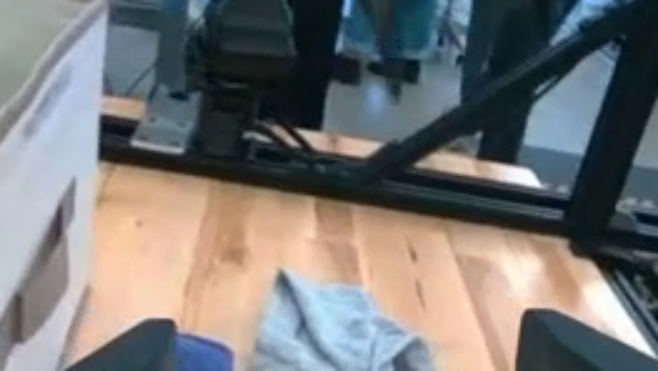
Estimate the real-world distance between pixel x=206, y=16 and the small grey garment @ x=349, y=357.
A: 39.6 in
B: 24.4 in
C: 15.0 in
=> C: 15.0 in
Estimate the real-world distance between pixel x=323, y=33 and pixel x=586, y=229.
A: 101.3 in
B: 23.9 in
C: 62.7 in
D: 38.7 in
=> B: 23.9 in
Estimate the real-world distance between pixel x=36, y=287 and pixel x=326, y=349.
A: 8.2 in
B: 12.1 in
C: 17.9 in
D: 5.5 in
=> A: 8.2 in
